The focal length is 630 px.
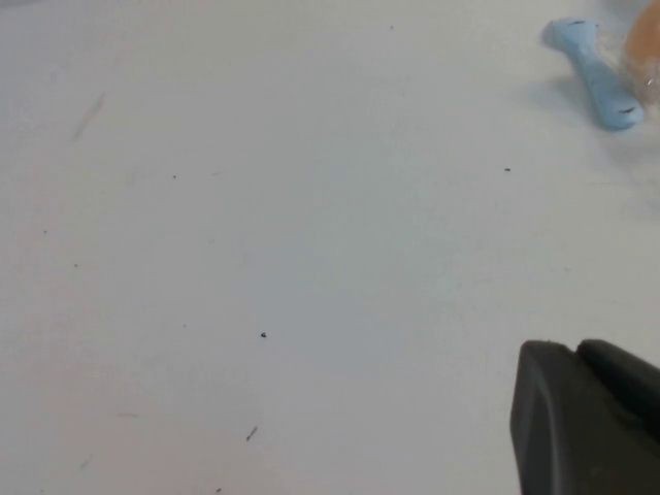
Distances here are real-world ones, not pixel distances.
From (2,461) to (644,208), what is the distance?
0.330m

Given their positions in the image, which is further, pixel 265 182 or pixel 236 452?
pixel 265 182

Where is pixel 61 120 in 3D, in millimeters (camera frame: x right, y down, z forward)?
(-218, -108, 509)

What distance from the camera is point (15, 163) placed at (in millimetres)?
471

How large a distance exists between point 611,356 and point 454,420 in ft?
0.523

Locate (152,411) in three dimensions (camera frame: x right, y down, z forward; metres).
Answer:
(-0.081, 0.072, 0.285)

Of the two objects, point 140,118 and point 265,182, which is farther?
point 140,118

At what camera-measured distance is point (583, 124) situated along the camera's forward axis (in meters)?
0.389

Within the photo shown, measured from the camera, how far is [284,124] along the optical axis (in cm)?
45.0

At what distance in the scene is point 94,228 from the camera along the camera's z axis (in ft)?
1.297

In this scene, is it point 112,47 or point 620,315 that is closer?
point 620,315

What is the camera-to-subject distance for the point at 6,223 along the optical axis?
41.6cm

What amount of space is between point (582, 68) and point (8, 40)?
55.8cm

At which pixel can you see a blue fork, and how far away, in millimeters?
(598, 72), 417 millimeters

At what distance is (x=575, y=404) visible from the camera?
87 mm

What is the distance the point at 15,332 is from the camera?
0.338 meters

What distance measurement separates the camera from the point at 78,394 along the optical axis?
300 millimetres

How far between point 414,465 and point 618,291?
0.417 feet
